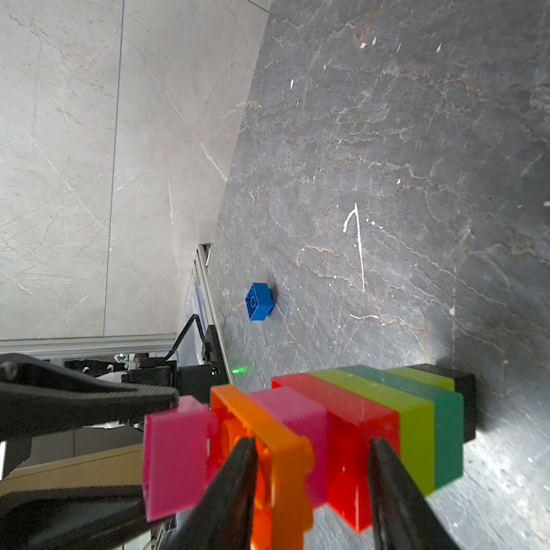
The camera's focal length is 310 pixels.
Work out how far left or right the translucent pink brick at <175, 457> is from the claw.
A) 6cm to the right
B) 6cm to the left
B
